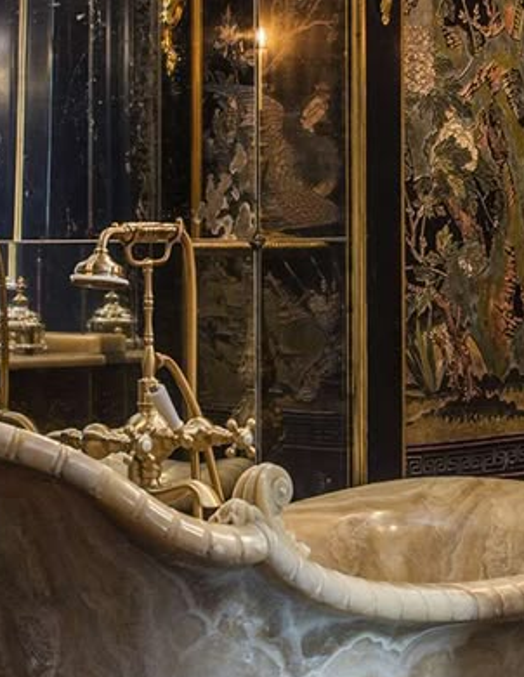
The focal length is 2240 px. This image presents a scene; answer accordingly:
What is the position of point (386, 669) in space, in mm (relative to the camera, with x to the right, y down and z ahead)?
(158, 421, 2833)

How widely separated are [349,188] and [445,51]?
372 millimetres

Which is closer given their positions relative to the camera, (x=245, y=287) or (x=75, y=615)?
(x=75, y=615)

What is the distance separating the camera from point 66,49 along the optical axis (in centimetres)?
351

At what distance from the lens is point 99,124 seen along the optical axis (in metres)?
3.58

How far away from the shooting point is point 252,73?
3.88 m

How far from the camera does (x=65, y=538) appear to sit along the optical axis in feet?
8.33

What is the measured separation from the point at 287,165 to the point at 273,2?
282 mm

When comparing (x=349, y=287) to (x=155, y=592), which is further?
(x=349, y=287)

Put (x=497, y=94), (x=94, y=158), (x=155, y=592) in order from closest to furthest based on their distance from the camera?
(x=155, y=592) → (x=94, y=158) → (x=497, y=94)

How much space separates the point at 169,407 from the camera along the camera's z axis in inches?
128

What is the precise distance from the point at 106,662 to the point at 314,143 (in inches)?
63.5

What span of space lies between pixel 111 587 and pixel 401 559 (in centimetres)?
120

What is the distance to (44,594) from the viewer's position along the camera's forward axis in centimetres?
258

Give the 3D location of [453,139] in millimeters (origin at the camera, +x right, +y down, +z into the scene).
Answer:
(367, -380, 4299)

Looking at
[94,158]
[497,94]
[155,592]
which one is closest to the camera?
[155,592]

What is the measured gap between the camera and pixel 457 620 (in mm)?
2829

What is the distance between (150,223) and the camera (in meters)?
3.53

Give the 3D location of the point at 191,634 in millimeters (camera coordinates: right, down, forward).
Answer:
(-83, 349, 2628)

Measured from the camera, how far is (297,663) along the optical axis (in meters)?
2.73

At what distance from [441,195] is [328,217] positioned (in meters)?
0.32

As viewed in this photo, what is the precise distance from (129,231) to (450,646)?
32.9 inches
